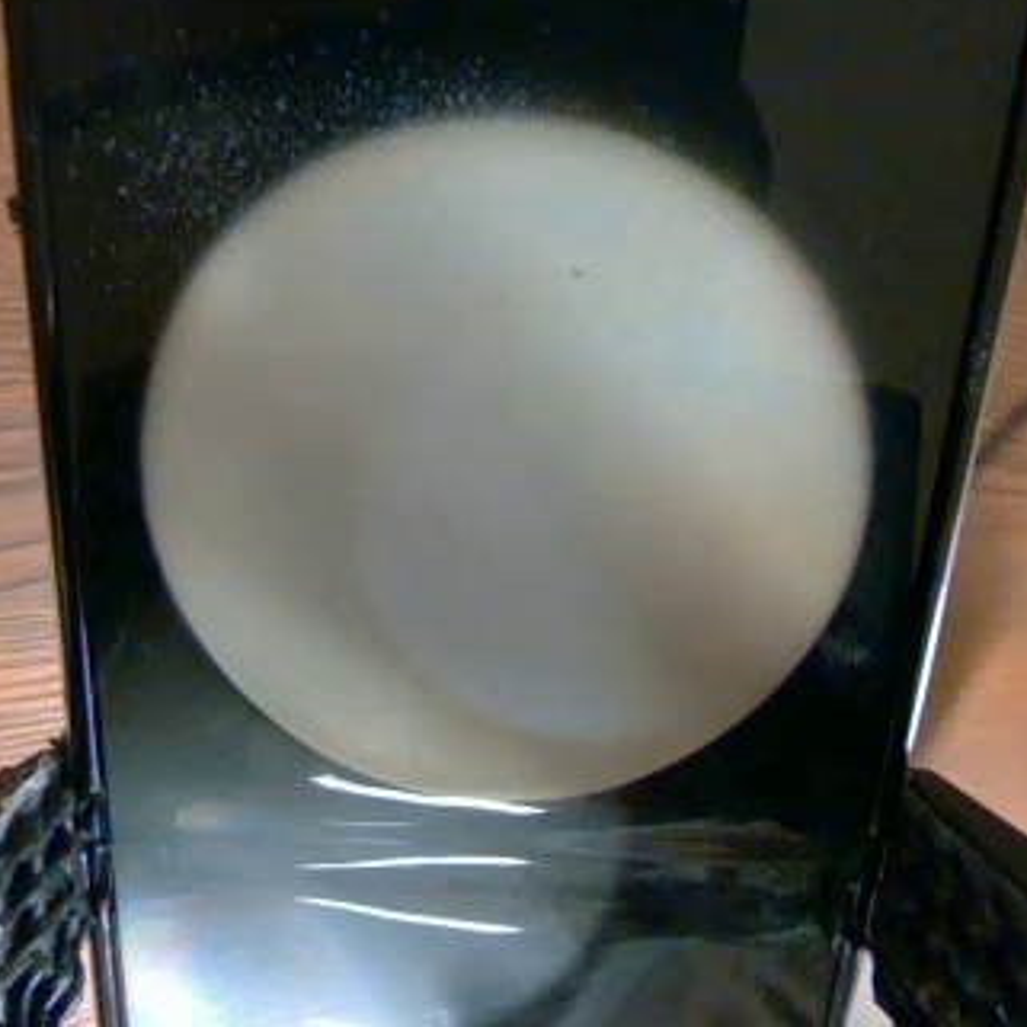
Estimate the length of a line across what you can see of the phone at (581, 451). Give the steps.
Physical span ≈ 7.4 cm
Opposite edges: (46, 451), (971, 451)
Apparent span = 971 - 46 = 925 px
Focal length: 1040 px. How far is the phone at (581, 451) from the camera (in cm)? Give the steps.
Distance from the camera = focal length × physical span / apparent span = 1040 × 7.4 / 925 = 8.3 cm
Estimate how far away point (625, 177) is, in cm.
7.6
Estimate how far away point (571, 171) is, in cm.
7.6
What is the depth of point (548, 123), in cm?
7.5
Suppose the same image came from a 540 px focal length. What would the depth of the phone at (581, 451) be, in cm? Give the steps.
Distance from the camera = focal length × physical span / apparent span = 540 × 7.4 / 925 = 4.3 cm
